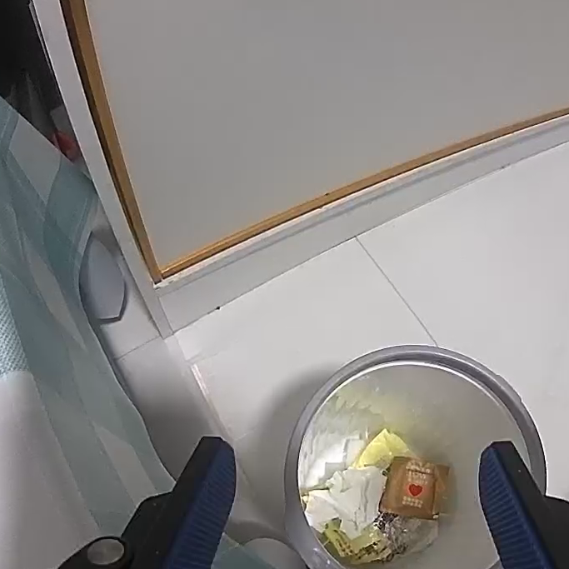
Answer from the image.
Input: In this picture, how far from the camera is the round grey bin, in inches?
Output: 15.8
Input: In this picture, how far from the camera is the brown packet, in inches?
Output: 20.8
Input: Distance between the brown packet at x=417, y=488 and the round grey bin at x=509, y=416 please
(Unit: inches)
Output: 6.8
